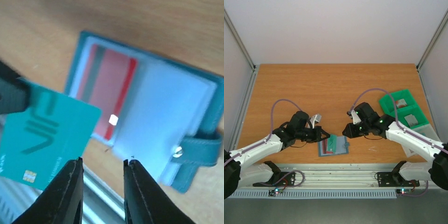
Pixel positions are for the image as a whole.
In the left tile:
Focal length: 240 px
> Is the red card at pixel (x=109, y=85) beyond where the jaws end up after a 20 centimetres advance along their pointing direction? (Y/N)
N
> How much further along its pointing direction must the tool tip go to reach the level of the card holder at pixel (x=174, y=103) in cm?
9.9 centimetres
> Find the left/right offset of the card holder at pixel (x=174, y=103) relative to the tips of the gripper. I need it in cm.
5.7 centimetres right
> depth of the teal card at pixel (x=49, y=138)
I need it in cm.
15.4 centimetres
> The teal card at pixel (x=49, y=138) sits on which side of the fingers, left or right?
Left
